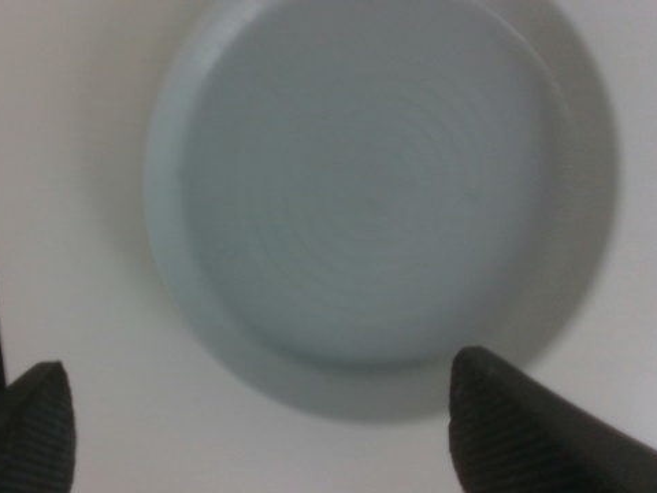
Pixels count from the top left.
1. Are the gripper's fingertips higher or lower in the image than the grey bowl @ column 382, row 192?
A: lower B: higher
A
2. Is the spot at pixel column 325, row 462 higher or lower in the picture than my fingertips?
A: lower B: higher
A
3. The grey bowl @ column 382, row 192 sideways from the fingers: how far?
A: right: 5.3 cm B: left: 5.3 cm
A
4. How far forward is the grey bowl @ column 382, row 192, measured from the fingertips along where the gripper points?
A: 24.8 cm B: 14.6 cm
B
